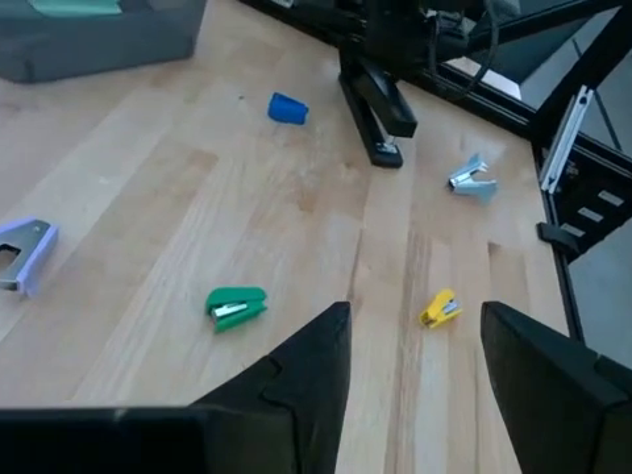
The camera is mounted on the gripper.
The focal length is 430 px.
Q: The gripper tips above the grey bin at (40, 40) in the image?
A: no
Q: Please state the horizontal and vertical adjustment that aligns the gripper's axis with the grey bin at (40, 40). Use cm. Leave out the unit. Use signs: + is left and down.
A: (27, -9)
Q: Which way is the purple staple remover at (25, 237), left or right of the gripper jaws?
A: left
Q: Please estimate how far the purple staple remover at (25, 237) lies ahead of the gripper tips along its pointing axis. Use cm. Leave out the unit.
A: 14
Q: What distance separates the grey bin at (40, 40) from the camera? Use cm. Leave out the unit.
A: 32
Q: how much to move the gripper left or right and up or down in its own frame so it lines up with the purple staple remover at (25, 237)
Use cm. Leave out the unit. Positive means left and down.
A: (22, 3)
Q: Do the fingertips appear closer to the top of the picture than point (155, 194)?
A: no
